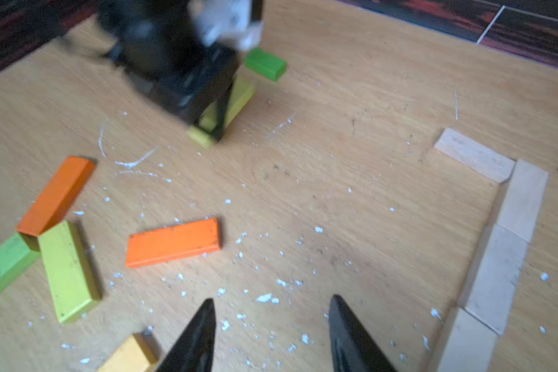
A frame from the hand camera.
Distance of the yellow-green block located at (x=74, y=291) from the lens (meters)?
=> The depth of the yellow-green block located at (x=74, y=291) is 0.214 meters.
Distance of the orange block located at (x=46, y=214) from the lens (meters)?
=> The depth of the orange block located at (x=46, y=214) is 0.251 meters.
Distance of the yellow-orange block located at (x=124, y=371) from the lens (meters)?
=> The depth of the yellow-orange block located at (x=124, y=371) is 0.185 meters.
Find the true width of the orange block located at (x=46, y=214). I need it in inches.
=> To grasp the orange block located at (x=46, y=214), the gripper must open about 1.3 inches.
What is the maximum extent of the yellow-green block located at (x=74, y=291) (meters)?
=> The maximum extent of the yellow-green block located at (x=74, y=291) is roughly 0.089 meters.
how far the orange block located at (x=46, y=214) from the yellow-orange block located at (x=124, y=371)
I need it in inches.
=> distance from the orange block located at (x=46, y=214) to the yellow-orange block located at (x=124, y=371) is roughly 6.8 inches
